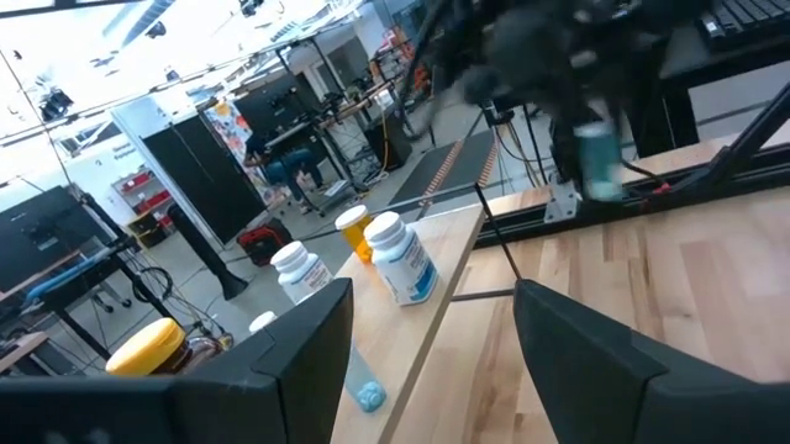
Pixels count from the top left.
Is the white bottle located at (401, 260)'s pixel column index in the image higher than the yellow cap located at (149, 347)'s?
Yes

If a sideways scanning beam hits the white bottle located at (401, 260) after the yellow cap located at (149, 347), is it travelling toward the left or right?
Right

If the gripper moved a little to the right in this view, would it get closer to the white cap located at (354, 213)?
No

